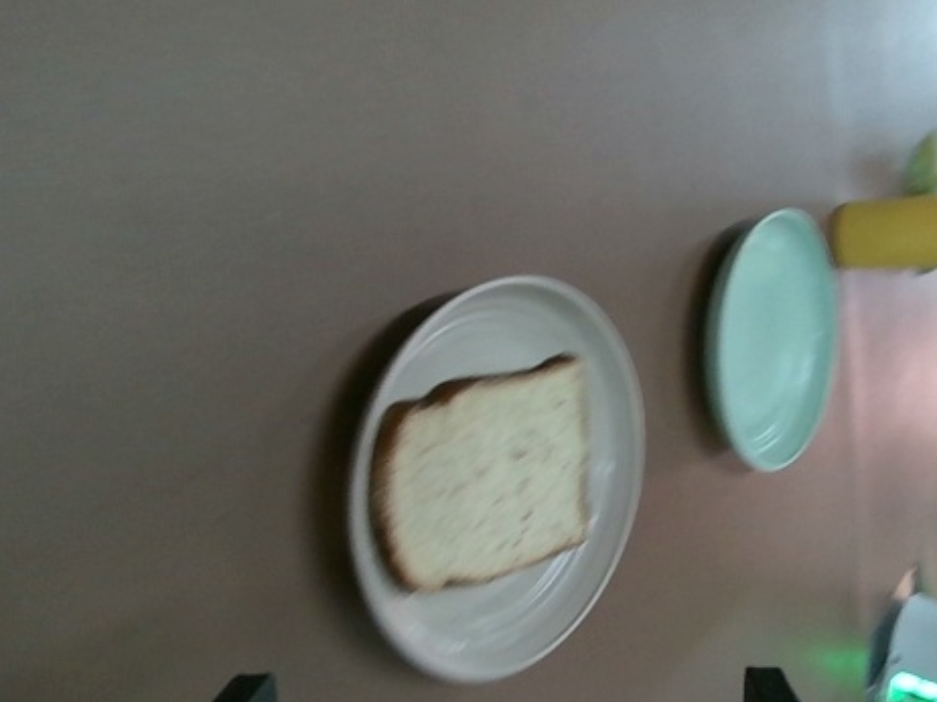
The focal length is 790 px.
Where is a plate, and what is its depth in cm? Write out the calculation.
Pixel: (467, 634)
Edge pixels: (445, 679), (545, 279)
Apparent size = sqrt((545 - 445)^2 + (679 - 279)^2) = 412 px
True size ≈ 19.9 cm
Distance = focal length * true size / apparent size = 790 * 19.9 / 412 = 38.2 cm
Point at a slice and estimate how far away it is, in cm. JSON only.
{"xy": [481, 461], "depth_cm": 38.0}
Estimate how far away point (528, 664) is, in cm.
40.4
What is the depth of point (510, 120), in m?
0.403
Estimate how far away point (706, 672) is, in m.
0.607
